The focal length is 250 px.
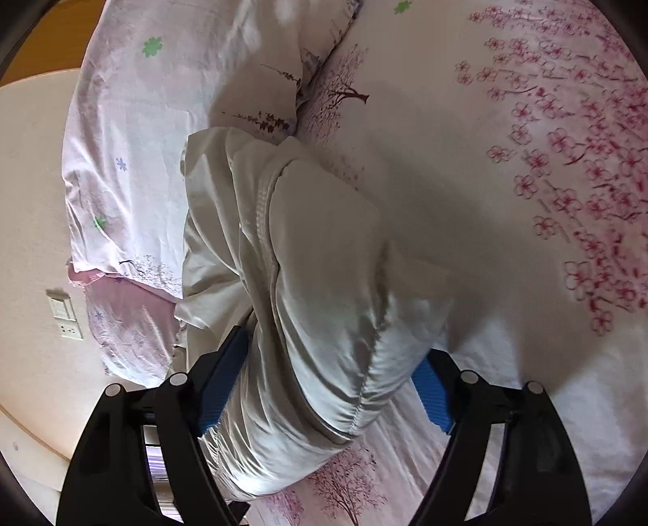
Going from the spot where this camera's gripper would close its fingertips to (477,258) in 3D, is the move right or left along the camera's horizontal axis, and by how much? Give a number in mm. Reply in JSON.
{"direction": "right", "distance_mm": 65}

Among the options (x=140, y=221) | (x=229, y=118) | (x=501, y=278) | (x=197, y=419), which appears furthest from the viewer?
(x=140, y=221)

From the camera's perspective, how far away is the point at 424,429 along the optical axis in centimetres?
9.8

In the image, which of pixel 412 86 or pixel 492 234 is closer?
pixel 492 234

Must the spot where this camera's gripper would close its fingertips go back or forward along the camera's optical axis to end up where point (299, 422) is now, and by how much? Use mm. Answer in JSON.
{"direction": "back", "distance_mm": 38}

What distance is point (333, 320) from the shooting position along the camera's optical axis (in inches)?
3.02

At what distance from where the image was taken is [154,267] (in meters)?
0.328

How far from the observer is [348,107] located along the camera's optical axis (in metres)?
0.182

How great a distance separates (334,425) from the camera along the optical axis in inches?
3.53

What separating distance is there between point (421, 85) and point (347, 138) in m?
0.076

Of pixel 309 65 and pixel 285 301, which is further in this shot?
pixel 309 65

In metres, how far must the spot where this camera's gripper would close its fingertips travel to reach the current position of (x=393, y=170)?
0.101

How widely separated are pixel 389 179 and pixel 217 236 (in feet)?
0.341

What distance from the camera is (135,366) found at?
45.5 cm

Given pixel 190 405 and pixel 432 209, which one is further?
pixel 432 209

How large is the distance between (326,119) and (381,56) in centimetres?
8.3

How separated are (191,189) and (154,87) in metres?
0.164

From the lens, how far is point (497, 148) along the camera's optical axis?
0.083 metres

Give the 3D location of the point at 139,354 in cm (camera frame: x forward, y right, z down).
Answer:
(43.6, -42.7, 21.3)

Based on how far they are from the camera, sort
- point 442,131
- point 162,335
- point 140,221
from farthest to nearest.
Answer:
point 162,335, point 140,221, point 442,131

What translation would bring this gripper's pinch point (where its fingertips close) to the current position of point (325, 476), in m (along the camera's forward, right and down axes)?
(0.029, 0.000, 0.151)

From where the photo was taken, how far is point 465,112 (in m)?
0.096

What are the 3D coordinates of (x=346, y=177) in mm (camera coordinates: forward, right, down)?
(179, 17, -64)

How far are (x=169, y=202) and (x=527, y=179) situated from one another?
0.329 m

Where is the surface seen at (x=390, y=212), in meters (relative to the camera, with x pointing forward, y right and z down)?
(0.140, 0.039, -0.029)

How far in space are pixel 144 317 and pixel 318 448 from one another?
0.491m

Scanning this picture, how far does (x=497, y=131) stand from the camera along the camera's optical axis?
0.082 metres
